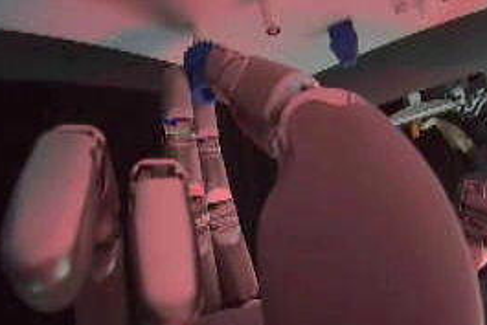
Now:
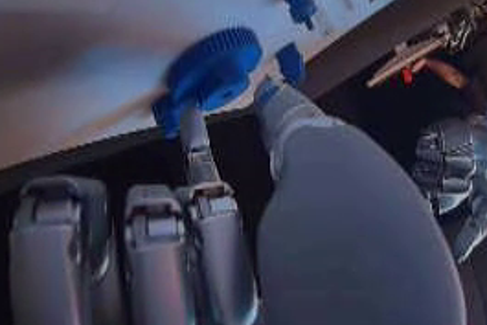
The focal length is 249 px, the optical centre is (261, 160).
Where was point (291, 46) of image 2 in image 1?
[347, 24]
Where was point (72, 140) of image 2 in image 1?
[68, 29]
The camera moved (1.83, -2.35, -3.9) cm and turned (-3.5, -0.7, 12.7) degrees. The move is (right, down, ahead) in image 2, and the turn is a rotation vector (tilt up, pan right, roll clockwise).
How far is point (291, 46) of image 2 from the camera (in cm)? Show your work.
Same point in image 1: (347, 24)
Lens distortion: too large to triangulate
Depth by eye ~ 18.9 cm
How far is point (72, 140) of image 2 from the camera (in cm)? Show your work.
Same point in image 1: (68, 29)
Lens distortion: too large to triangulate
Depth by eye ~ 12.6 cm
